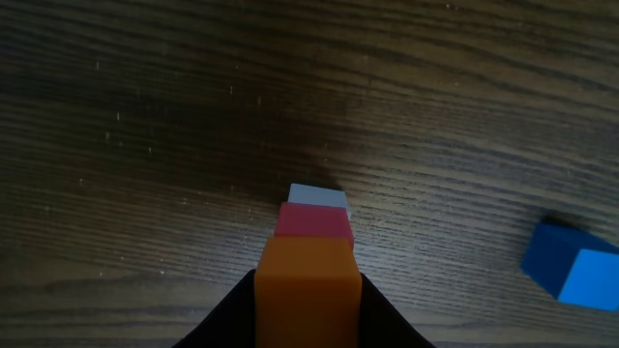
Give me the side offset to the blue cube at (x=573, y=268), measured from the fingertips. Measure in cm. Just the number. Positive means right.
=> 11.1
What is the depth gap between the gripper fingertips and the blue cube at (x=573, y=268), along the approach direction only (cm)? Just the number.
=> 3.5
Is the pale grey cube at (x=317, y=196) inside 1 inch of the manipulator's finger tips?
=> no
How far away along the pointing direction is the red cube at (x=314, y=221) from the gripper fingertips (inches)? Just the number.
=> 0.8
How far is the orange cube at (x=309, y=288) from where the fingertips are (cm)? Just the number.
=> 2.2
